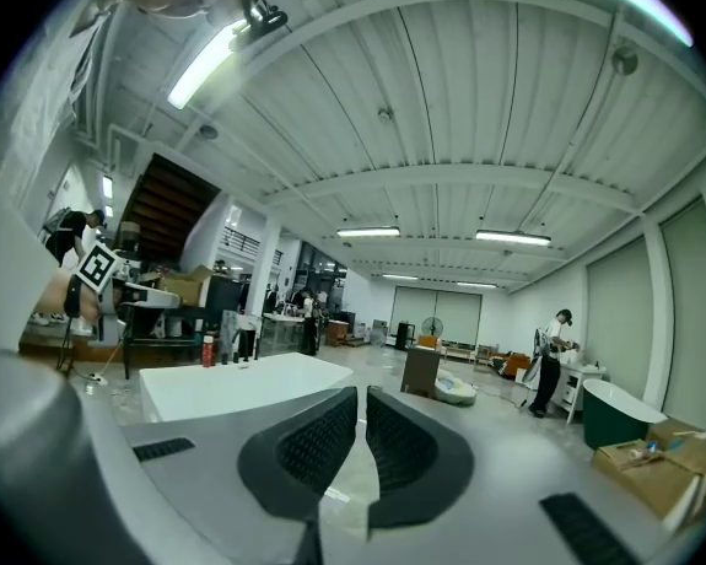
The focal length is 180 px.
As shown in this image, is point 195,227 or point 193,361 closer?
point 193,361

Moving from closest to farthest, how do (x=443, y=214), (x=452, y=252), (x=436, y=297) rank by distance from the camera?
(x=443, y=214)
(x=452, y=252)
(x=436, y=297)

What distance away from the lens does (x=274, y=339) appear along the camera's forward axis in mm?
3407

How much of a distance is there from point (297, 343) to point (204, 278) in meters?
2.54

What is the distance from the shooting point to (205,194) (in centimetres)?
258.4

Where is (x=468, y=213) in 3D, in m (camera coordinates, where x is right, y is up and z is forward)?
(1.769, 1.101, 2.519)

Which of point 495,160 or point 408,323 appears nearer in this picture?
point 495,160

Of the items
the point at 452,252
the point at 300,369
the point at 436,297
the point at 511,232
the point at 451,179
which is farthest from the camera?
the point at 436,297

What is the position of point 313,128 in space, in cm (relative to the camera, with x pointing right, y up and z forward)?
(-42.0, 163.9, 166.1)

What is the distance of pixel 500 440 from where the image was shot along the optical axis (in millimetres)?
1225

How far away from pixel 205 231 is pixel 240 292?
1272mm

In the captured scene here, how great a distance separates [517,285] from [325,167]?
626.9cm

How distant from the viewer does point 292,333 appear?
13.072 feet

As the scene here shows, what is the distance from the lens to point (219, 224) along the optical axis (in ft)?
8.32

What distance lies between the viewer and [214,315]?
248.6cm

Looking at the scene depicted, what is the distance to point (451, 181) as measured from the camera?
1772 mm

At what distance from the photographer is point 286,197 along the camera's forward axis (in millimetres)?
2804

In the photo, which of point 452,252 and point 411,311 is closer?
point 452,252

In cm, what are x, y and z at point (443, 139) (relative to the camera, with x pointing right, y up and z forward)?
(88.7, 144.6, 150.4)

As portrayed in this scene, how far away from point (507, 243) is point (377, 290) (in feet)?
15.23

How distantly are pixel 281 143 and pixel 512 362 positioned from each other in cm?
656.3

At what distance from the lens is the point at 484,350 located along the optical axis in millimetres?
5379

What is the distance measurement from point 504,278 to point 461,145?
4483mm
